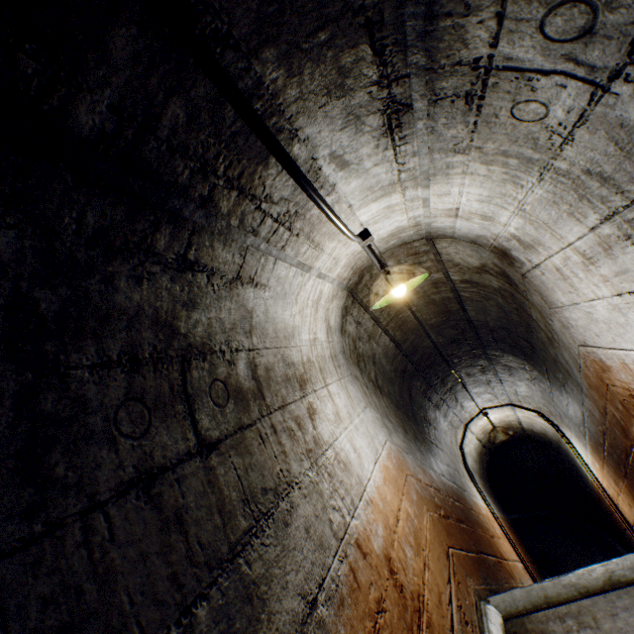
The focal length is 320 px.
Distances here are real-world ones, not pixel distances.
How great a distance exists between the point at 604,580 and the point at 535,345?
1985 millimetres

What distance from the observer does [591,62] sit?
2.75ft

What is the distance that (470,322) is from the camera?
3.77 metres

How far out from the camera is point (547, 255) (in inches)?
77.0

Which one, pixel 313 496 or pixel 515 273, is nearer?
pixel 313 496

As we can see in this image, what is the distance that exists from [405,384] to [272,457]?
3.06 m

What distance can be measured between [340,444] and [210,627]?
4.25ft

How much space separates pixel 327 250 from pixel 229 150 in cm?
114

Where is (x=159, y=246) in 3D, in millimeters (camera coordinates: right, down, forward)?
(-498, -225, 1005)

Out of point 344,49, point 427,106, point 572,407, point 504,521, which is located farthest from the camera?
point 504,521

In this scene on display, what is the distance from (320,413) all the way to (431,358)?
2702 millimetres

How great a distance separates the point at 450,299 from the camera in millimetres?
3500

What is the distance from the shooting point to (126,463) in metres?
0.84

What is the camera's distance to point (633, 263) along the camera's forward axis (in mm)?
1337

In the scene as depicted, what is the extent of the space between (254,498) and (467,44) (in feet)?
5.34

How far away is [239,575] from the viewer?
3.17 feet

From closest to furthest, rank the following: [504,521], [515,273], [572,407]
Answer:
[515,273], [572,407], [504,521]

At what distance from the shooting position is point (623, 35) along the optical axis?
0.74m

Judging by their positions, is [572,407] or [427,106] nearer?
[427,106]

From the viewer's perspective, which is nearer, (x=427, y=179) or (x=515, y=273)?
(x=427, y=179)

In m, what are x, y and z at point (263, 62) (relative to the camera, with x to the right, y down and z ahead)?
(-0.15, -0.70, 0.87)

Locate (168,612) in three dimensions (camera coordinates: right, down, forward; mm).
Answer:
(-356, 711, 762)

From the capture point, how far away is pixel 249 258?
1.45 metres
